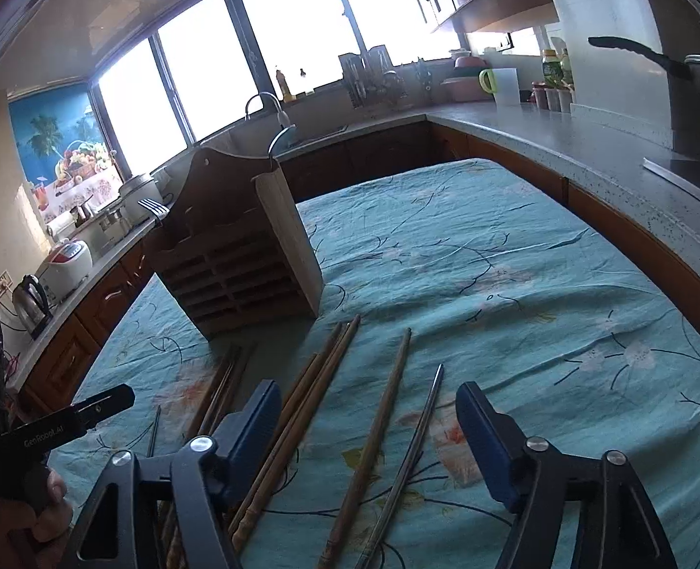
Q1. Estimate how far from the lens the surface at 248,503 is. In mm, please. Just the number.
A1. 135

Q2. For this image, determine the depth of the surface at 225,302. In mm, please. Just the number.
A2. 261

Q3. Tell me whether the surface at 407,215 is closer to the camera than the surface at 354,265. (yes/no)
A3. No.

